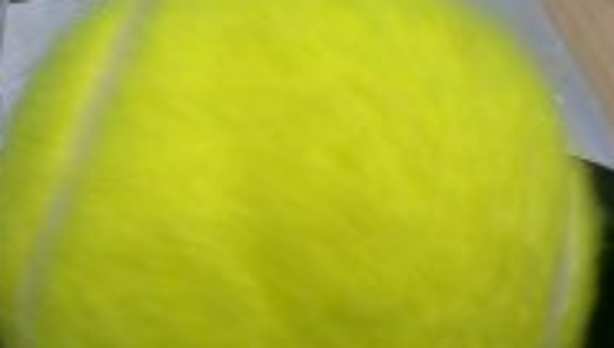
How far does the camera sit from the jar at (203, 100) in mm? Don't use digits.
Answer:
not in view
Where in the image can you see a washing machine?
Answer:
no washing machine in view
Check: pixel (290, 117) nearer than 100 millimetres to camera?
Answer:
yes
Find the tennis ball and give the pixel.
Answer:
(287, 236)
